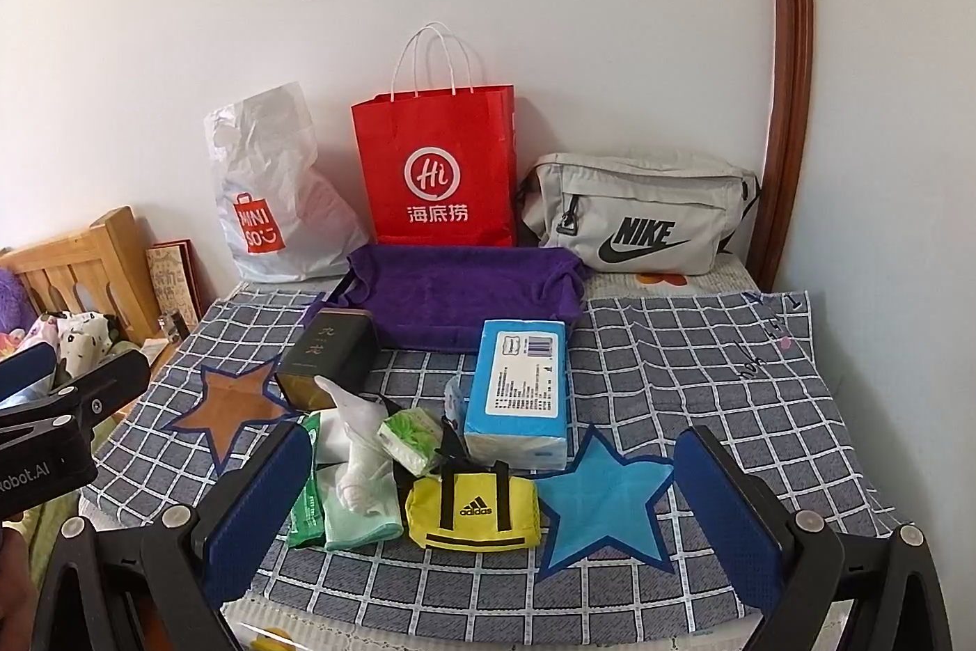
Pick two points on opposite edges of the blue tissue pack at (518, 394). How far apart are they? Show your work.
True size ~ 8.9 cm
Edges: (470, 394), (566, 394)
Apparent size = 566 - 470 = 96 px
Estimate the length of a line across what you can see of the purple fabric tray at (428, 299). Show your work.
True size ~ 34.8 cm
Edges: (332, 297), (580, 302)
Apparent size = sqrt((580 - 332)**2 + (302 - 297)**2) = 248 px
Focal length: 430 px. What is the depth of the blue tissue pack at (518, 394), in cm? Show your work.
Depth = focal length * true size / apparent size = 430 * 8.9 / 96 = 39.9 cm
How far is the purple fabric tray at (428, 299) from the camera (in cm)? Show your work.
Depth = focal length * true size / apparent size = 430 * 34.8 / 248 = 60.3 cm
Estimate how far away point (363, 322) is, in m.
0.49
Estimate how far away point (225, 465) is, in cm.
37.7
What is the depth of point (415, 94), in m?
0.65
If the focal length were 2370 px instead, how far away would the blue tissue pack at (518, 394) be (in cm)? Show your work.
Depth = focal length * true size / apparent size = 2370 * 8.9 / 96 = 219.7 cm
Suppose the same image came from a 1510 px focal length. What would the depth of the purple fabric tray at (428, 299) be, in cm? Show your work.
Depth = focal length * true size / apparent size = 1510 * 34.8 / 248 = 211.9 cm
